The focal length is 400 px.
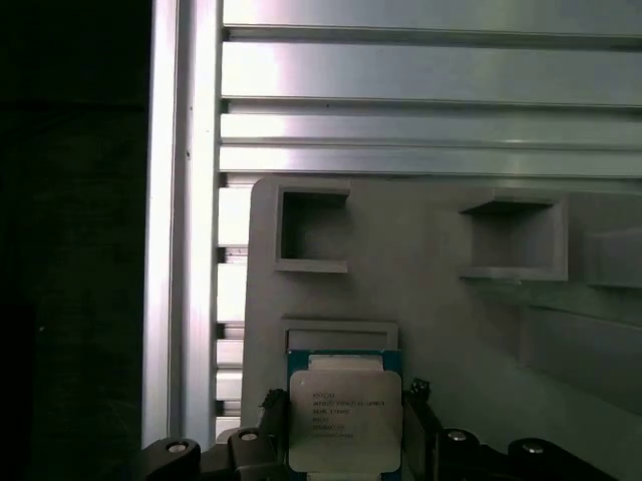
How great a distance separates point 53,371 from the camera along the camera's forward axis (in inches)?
39.85

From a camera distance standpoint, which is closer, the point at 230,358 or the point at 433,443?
the point at 433,443

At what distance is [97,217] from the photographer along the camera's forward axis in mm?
1031

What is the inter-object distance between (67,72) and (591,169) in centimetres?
123.5

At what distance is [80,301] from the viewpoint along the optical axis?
102.1 cm

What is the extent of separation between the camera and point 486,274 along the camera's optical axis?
17.2cm

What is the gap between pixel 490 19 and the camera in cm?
21.7

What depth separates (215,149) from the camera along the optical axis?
0.211m

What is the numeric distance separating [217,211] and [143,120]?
0.976 meters

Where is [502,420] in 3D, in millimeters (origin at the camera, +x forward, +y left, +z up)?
(203, -94, -90)

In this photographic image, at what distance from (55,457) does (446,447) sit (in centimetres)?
124.2

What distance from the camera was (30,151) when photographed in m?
1.035

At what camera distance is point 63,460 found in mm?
1005

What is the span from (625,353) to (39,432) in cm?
127.6

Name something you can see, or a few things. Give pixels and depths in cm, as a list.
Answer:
- grey fixture (452,331): 20.4 cm
- cpu (346,419): 15.0 cm

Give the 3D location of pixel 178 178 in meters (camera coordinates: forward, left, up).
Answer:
(0.211, 0.075, 0.036)

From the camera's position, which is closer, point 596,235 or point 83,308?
point 596,235

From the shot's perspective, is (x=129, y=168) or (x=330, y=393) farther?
(x=129, y=168)
